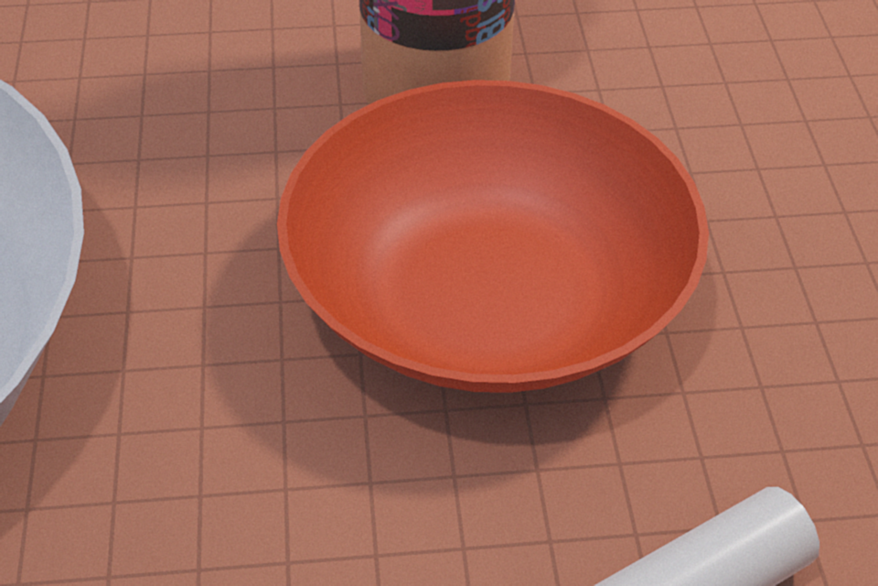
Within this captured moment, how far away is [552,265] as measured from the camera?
488 millimetres

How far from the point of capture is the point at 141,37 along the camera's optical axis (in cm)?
58.1

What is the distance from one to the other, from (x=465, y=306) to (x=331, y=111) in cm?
12.0

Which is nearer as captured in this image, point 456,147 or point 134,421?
point 134,421

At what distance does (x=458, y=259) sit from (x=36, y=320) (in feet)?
0.477

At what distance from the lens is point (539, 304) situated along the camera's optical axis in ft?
1.560

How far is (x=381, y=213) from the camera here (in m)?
0.495

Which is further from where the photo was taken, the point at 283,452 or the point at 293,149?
the point at 293,149

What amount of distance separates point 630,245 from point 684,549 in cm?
13.1

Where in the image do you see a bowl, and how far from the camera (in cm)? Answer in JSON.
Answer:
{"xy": [492, 234], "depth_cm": 49.8}

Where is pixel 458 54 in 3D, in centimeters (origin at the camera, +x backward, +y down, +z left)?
(-51.5, -8.9, -0.7)

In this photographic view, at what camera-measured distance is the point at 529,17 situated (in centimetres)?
59.4

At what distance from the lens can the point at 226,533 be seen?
16.39 inches

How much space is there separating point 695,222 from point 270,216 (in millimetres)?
156

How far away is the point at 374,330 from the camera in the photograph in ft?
1.504

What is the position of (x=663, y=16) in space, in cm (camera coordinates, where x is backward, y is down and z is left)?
(-59.5, -11.9, -9.7)

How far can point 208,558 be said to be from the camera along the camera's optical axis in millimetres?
410

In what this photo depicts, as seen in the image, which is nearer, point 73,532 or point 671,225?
point 73,532
